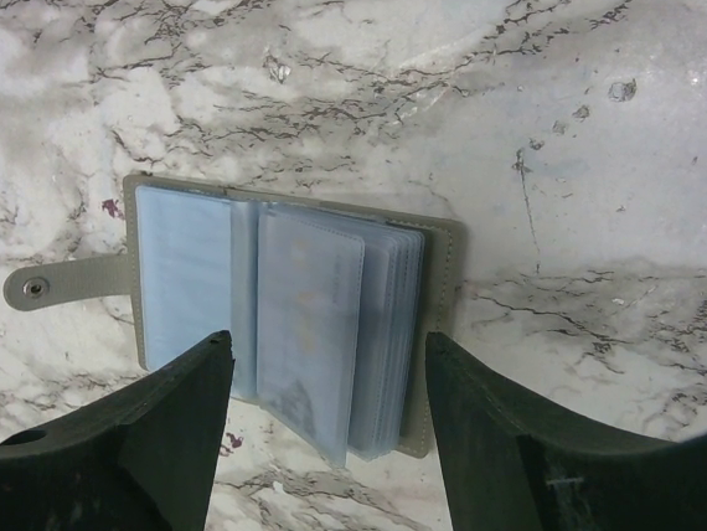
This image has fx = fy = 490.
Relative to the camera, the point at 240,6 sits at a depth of 190 millimetres.
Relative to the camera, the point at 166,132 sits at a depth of 218 millimetres.
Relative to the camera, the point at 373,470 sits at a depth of 225 millimetres.
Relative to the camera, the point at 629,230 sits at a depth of 161 millimetres.
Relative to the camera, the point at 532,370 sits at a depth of 185 millimetres.
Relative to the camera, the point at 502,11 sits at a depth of 159 millimetres.
